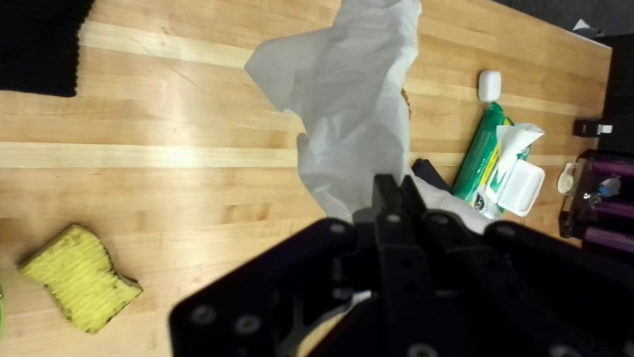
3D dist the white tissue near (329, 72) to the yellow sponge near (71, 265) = 15.3 inches
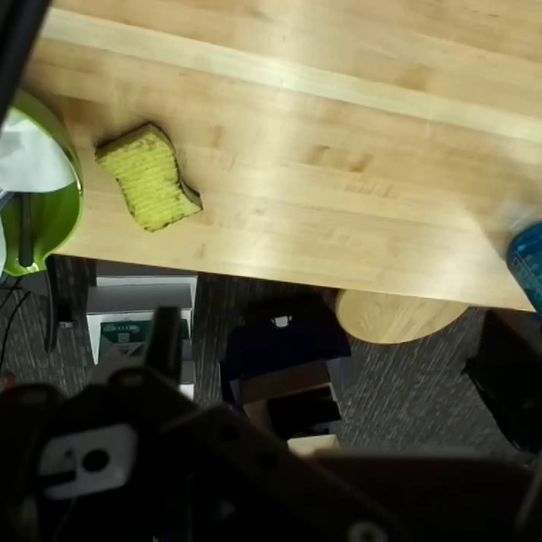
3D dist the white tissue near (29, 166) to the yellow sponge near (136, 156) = 4.0 inches
